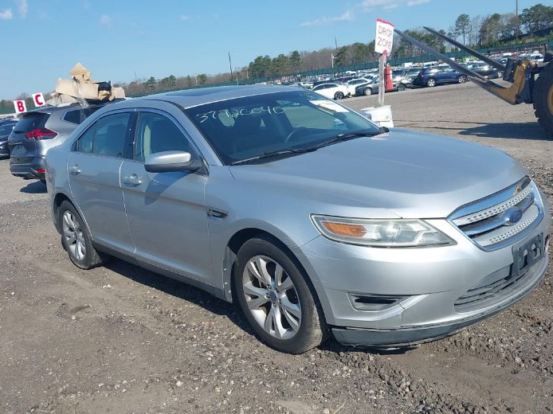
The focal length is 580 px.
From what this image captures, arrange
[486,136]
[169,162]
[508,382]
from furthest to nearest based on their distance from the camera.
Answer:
[486,136] → [169,162] → [508,382]

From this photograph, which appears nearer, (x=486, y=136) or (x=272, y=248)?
(x=272, y=248)

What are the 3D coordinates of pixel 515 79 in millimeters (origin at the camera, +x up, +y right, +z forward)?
(2613, 4894, 11845)

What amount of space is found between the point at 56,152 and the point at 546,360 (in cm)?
513

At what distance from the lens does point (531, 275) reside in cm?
364

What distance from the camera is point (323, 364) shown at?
146 inches

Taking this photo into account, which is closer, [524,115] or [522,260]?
[522,260]

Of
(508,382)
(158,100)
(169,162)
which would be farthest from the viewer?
(158,100)

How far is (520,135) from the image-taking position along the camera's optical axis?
38.5 feet

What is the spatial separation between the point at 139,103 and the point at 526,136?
29.4 feet

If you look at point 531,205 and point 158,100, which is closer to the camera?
point 531,205

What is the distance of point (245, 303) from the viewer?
401 cm

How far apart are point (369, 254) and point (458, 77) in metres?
42.9

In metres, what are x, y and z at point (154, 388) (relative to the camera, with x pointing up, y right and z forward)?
(-1.16, -0.78, 3.70)

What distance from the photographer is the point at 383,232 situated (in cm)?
324

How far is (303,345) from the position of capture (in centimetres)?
366

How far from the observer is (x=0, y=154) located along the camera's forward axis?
69.7 feet

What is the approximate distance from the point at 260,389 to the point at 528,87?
1017 cm

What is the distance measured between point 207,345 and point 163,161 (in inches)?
53.4

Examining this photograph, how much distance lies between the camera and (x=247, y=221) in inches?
148

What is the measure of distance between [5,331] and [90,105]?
26.8ft

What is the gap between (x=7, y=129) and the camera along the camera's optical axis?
73.7 ft

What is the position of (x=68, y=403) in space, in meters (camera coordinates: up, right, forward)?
(-1.24, -1.31, 3.66)
